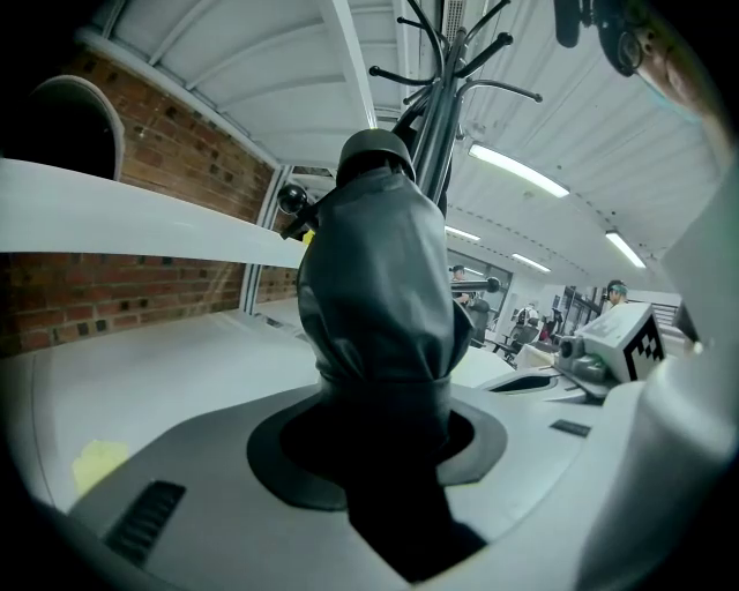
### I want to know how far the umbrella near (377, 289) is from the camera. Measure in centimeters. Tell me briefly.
The umbrella near (377, 289) has a depth from the camera of 6.7 centimeters.

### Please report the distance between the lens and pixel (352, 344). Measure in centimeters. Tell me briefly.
From the viewpoint of this photo, pixel (352, 344) is 6.8 centimeters away.

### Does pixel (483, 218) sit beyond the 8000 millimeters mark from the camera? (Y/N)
N

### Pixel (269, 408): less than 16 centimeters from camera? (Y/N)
Y

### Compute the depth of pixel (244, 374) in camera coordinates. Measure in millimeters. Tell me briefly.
Along the camera's viewing axis, pixel (244, 374) is 455 millimeters out.

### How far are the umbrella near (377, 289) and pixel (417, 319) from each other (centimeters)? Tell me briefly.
Straight-line distance, the umbrella near (377, 289) to pixel (417, 319): 2.0 centimeters.

